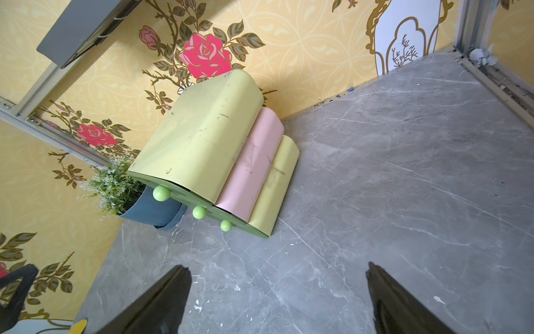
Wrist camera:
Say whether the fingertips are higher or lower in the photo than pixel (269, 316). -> The fingertips are higher in the photo.
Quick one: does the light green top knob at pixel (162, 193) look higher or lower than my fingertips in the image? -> The light green top knob at pixel (162, 193) is higher in the image.
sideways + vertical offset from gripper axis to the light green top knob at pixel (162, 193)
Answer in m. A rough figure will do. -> You'd move 0.19 m left and 0.09 m down.
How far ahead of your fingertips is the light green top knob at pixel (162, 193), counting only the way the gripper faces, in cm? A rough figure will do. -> 21 cm ahead.
